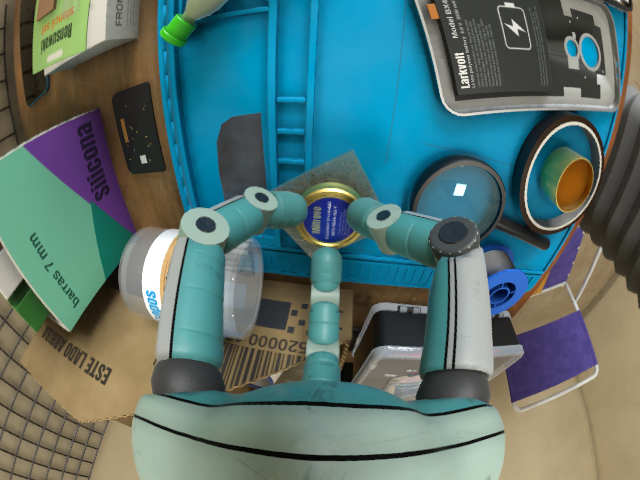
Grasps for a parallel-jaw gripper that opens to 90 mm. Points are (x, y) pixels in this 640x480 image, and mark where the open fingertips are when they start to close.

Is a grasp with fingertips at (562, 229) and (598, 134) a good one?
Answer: No

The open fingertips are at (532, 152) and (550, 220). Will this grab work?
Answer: No

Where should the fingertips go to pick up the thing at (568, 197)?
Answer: [[542, 213], [581, 137]]

